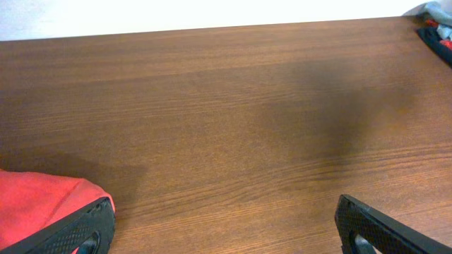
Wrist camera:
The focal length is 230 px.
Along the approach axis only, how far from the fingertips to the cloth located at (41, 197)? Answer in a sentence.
The cloth located at (41, 197) lies ahead of the gripper tips, along the gripper axis, by 13.6 centimeters.
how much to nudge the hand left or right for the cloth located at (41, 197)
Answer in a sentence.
The lateral move that lines the hand up with the cloth located at (41, 197) is 22.1 centimeters to the left.
